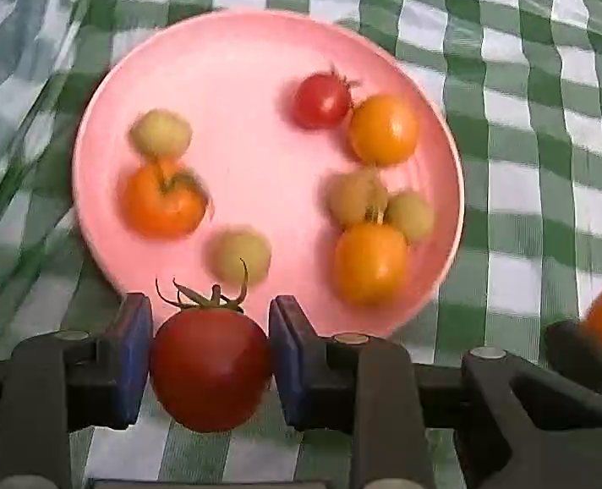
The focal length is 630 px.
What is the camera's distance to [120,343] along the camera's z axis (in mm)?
107

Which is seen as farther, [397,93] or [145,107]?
[397,93]

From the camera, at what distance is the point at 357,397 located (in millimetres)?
88

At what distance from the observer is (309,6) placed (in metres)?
0.38

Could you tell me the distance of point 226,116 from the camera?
13.04 inches

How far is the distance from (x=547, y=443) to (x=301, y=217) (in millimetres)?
253

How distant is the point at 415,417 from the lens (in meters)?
0.08

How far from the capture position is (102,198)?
0.29 meters

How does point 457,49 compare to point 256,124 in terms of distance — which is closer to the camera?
point 256,124

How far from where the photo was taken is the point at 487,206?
35.0 cm

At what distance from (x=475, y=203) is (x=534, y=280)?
0.183 ft

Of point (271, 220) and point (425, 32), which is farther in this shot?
point (425, 32)

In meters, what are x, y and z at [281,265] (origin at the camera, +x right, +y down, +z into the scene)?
(-0.009, 0.010, 0.311)

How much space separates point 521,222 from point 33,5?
0.31 m

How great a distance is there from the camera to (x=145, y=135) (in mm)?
302

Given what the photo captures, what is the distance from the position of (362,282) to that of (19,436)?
0.757ft

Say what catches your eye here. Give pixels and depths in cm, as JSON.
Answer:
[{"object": "orange fruit", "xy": [370, 262], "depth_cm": 29.1}, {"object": "red cherry tomato", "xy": [321, 100], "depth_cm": 32.6}, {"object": "pink plate", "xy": [269, 49], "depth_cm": 34.5}, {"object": "stemmed orange tomato", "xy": [165, 197], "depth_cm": 28.0}]

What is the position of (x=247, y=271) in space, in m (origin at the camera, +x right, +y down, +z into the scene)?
(-0.025, 0.012, 0.291)
